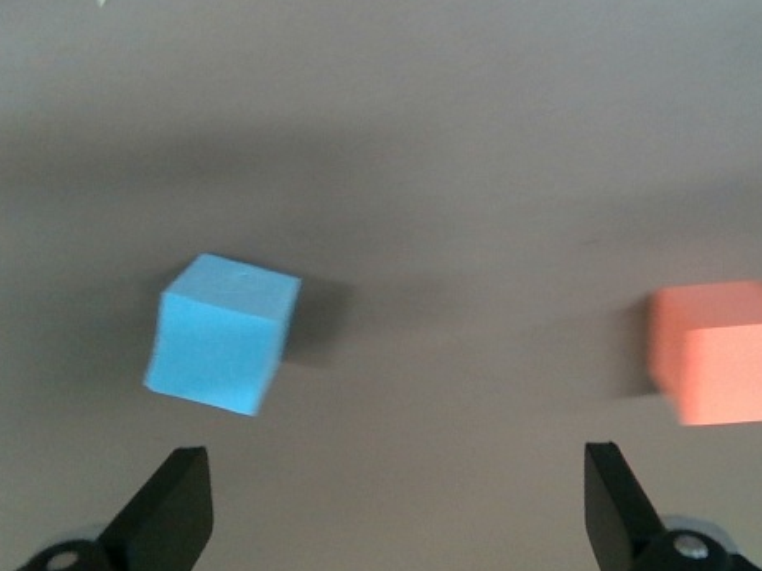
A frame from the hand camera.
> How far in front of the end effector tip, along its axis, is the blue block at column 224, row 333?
About 15.5 cm.
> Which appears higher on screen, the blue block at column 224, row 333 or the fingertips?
The blue block at column 224, row 333.
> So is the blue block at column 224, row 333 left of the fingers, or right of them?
Left.
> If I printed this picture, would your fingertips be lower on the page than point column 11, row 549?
No.
